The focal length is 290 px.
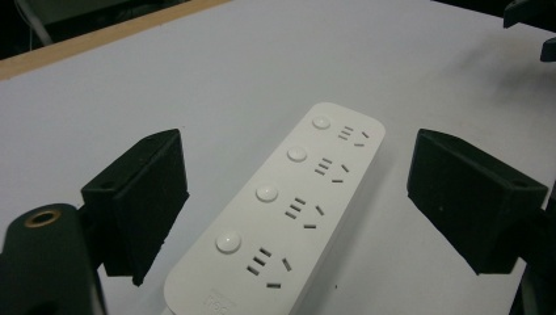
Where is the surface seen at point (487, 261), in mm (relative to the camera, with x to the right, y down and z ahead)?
(54, 27, 73)

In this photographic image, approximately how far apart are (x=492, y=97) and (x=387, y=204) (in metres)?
0.212

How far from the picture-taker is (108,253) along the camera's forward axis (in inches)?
2.77

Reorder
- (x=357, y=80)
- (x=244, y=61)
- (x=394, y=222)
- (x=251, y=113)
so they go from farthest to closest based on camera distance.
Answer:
(x=244, y=61), (x=357, y=80), (x=251, y=113), (x=394, y=222)

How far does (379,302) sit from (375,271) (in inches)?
0.78

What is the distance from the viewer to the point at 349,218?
0.217 meters

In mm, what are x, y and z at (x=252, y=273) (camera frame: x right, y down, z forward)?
(-14, 65, 159)

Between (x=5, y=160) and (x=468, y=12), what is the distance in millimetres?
664

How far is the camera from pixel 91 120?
11.53 inches

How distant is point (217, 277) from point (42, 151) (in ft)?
0.739

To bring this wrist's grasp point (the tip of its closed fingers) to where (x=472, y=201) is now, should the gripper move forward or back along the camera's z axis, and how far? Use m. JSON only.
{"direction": "back", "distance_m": 0.032}

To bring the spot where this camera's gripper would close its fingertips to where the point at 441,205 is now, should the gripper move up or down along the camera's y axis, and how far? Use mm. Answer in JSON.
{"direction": "down", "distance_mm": 19}

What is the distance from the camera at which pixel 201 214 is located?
219 millimetres

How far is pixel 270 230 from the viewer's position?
0.177 metres

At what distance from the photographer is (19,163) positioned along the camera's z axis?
0.831 feet

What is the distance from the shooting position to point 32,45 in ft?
4.498

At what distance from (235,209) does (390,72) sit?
0.907 ft

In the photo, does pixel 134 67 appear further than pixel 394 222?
Yes

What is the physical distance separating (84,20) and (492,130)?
1829 mm

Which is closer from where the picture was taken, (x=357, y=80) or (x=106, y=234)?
(x=106, y=234)

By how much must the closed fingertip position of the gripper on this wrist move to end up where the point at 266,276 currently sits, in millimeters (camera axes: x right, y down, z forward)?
(-11, 71, 51)

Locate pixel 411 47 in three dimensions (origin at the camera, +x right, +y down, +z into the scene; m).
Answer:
(0.187, -0.155, 0.399)

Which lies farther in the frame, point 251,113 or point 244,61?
point 244,61

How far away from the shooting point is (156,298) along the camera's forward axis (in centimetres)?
17.9

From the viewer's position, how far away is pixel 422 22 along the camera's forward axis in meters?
0.457

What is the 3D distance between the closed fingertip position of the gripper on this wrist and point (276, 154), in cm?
11.2

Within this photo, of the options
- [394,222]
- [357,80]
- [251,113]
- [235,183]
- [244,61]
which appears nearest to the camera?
[394,222]
